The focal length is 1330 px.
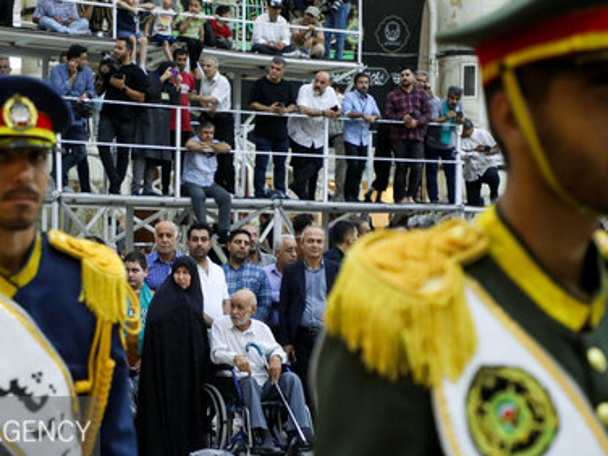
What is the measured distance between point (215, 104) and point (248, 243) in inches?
161

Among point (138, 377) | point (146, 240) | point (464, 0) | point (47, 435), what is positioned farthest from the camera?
point (464, 0)

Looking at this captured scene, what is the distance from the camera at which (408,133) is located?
18.3m

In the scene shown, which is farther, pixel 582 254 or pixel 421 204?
pixel 421 204

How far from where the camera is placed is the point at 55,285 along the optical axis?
380 centimetres

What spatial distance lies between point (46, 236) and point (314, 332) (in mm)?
8364

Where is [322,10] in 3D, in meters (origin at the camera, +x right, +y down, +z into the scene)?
(0.28, -3.31, 20.39)

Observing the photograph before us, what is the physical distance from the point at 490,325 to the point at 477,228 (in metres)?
0.20

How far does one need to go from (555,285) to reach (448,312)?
9.8 inches

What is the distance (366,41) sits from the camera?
27.0 m

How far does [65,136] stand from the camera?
15.8 metres

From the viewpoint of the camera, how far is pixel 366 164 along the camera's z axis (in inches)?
781

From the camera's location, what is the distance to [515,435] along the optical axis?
7.25 feet

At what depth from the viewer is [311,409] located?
12.1 metres

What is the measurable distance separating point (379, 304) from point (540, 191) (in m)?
0.37

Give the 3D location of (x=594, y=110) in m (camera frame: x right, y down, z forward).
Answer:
(0.48, -0.19, 2.22)

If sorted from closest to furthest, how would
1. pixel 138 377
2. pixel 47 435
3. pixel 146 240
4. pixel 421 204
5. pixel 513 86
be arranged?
pixel 513 86 < pixel 47 435 < pixel 138 377 < pixel 421 204 < pixel 146 240

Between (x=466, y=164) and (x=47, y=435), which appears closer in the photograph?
(x=47, y=435)

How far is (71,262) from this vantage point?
12.7ft

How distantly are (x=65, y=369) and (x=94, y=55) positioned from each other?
14.5 m

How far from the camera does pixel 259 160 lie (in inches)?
675

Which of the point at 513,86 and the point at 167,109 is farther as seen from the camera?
the point at 167,109

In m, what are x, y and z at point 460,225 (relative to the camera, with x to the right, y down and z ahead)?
(0.28, 0.00, 2.44)
